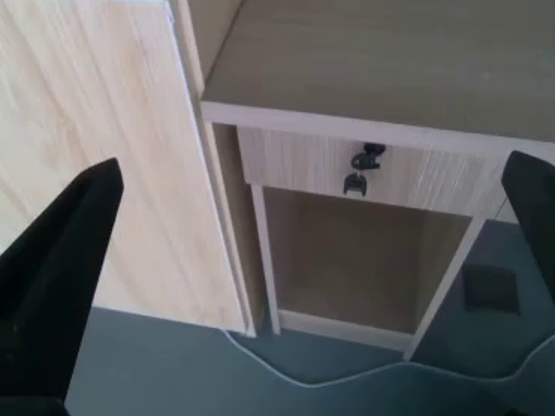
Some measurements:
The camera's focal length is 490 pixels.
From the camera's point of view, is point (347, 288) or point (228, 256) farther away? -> point (347, 288)
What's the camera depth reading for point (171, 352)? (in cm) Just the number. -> 107.3
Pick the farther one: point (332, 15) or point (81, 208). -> point (332, 15)
